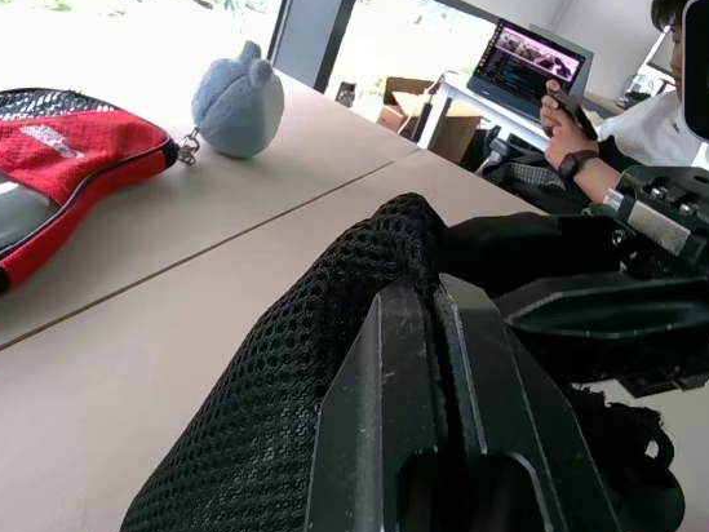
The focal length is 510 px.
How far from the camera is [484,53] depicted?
47.96 inches

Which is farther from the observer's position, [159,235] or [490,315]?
[159,235]

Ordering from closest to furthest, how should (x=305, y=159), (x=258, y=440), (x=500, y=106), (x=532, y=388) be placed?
(x=532, y=388) → (x=258, y=440) → (x=305, y=159) → (x=500, y=106)

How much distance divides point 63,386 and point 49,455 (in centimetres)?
3.1

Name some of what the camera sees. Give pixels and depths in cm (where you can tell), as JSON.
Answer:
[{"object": "person", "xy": [660, 129]}, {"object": "laptop", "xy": [537, 54], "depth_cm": 119.9}]

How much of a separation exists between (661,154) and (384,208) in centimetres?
92.3

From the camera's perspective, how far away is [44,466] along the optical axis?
0.545 ft

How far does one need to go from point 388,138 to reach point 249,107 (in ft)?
0.86

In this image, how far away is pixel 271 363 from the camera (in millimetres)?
108

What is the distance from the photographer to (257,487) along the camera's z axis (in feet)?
0.32

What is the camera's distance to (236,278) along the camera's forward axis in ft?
0.93

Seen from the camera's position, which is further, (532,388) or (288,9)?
(288,9)

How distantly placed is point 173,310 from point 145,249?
0.160 ft

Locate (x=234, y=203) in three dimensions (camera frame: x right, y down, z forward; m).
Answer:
(-0.081, -0.043, 0.350)

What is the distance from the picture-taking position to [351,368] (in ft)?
0.23

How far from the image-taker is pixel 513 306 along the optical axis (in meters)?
0.11

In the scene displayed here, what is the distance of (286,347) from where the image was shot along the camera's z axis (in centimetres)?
10.6

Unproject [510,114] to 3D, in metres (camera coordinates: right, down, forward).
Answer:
(0.352, -0.343, 1.133)
